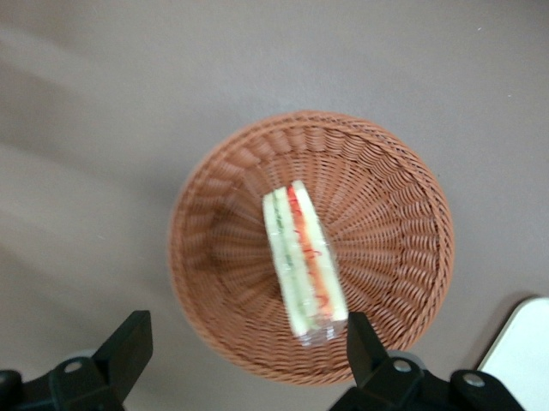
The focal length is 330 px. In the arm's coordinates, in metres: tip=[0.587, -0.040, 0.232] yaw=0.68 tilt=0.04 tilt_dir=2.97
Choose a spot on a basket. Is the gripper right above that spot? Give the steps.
Basket: at (214, 248)
Going straight down, the gripper lands at: (267, 242)
Offset right in the image: about -0.065 m
Offset up in the image: about -0.022 m
Image right, in the arm's axes = (cos(yaw), sin(yaw)) = (cos(0.68), sin(0.68)) = (0.778, 0.629)
Image up, in the arm's axes = (-sin(yaw), cos(yaw)) = (-0.629, 0.778)
Move = offset right * image right + offset up * image up = -0.065 * (0.778, 0.629) + (-0.022) * (-0.629, 0.778) = (-0.037, -0.058) m
Goal = tip + move = (0.587, -0.040) + (-0.037, -0.058) = (0.550, -0.098) m
Distance to move = sqrt((-0.037)^2 + (-0.058)^2) = 0.069 m
Lined up (within 0.02 m)? 0.069 >= 0.02, so no
